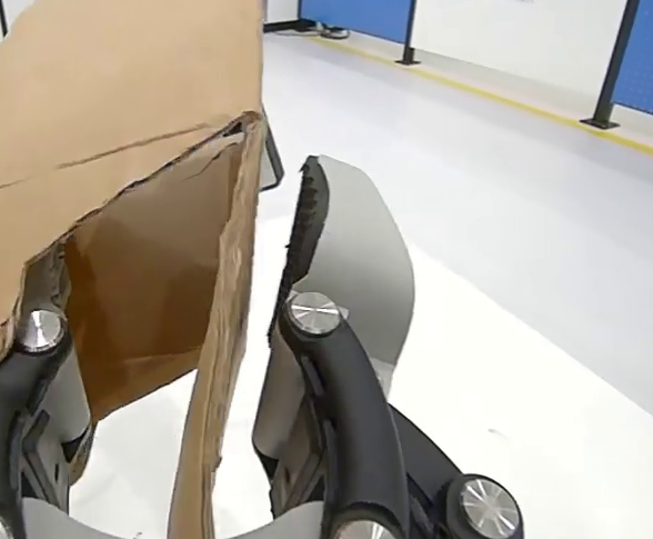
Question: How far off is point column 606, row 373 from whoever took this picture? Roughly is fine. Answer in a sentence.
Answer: From the lens, point column 606, row 373 is about 1.6 m away.

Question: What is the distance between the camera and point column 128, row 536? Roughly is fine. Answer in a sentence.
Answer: From the lens, point column 128, row 536 is about 0.4 m away.

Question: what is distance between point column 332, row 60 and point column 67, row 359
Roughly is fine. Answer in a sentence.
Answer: A straight line from point column 332, row 60 to point column 67, row 359 would be 4.1 m long.

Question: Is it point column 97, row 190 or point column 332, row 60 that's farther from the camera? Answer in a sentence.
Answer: Of point column 97, row 190 and point column 332, row 60, the one sitting further away is point column 332, row 60.

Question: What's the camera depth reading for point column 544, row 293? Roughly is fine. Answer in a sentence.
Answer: The range from the camera to point column 544, row 293 is 1.9 m.

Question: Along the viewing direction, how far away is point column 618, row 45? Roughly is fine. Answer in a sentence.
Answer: The z-distance from the camera to point column 618, row 45 is 2.9 m.

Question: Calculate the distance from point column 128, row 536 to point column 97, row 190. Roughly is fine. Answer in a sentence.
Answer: A string stretched from point column 128, row 536 to point column 97, row 190 would measure 0.4 m.

